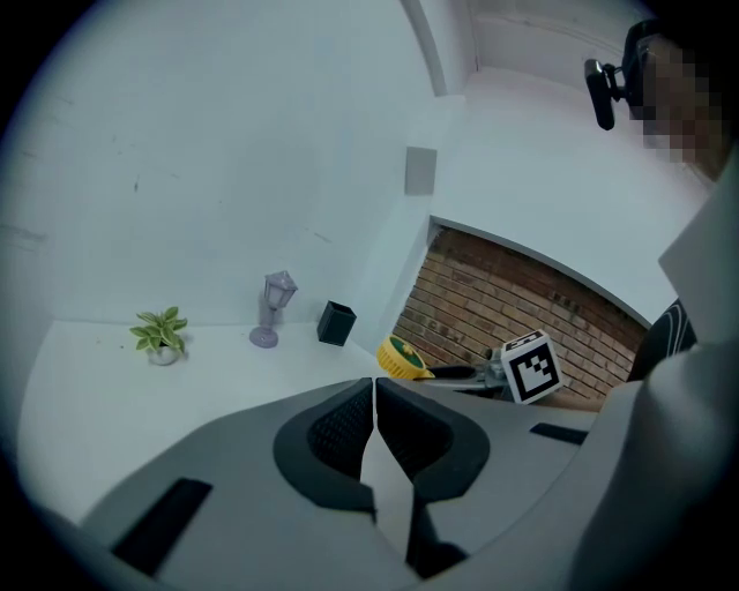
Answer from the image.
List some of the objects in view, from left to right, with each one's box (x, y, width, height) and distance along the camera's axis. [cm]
1. purple lantern lamp: [249, 271, 49, 78]; 35.9 cm
2. black square cup: [318, 301, 39, 45]; 54.3 cm

